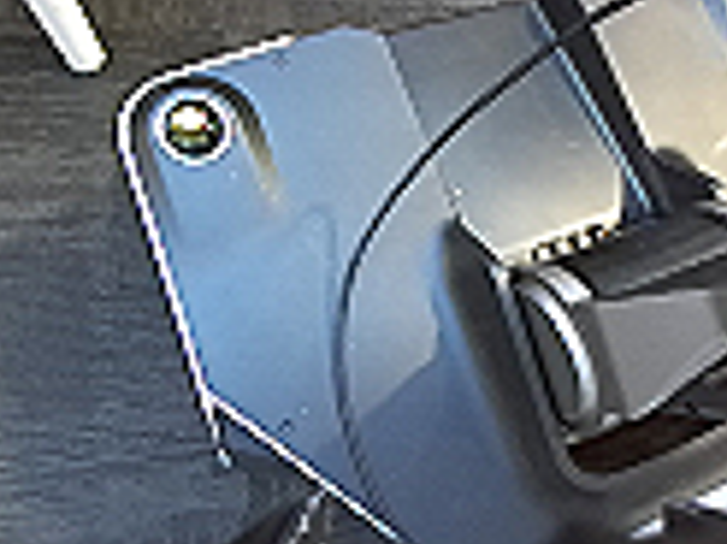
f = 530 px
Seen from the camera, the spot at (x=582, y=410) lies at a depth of 33.7 centimeters.
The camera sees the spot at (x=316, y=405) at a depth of 38.9 centimeters.
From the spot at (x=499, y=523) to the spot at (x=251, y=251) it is 27.5 centimeters.
